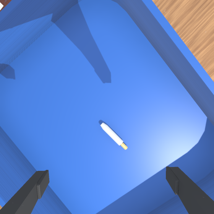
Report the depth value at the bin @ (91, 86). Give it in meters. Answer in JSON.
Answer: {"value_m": 0.268}
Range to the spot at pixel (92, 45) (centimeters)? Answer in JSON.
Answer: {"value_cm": 26.1}
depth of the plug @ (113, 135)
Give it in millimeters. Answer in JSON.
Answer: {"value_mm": 265}
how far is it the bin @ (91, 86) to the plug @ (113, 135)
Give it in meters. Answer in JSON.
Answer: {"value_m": 0.077}
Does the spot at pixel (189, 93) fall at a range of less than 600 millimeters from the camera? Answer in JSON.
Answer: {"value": true}
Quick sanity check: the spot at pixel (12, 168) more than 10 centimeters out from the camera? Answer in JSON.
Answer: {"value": true}
